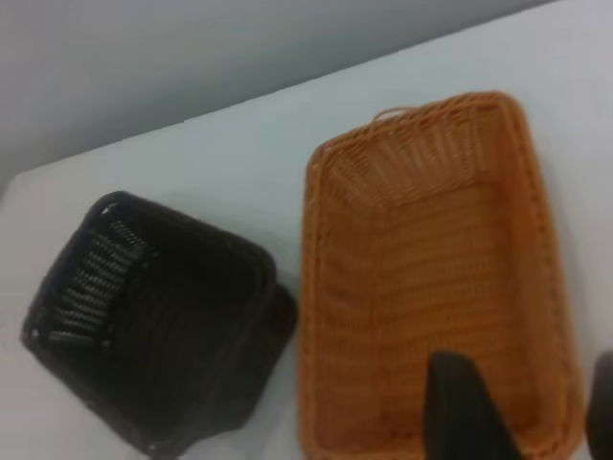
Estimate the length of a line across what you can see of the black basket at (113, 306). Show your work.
True span ≈ 20.7 cm
Edge pixels: (108, 424), (208, 226)
Span in pixels = √((208 - 108)² + (424 - 226)²) = 222 px
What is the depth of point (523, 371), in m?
0.492
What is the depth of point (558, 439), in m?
0.380
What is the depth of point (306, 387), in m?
0.481
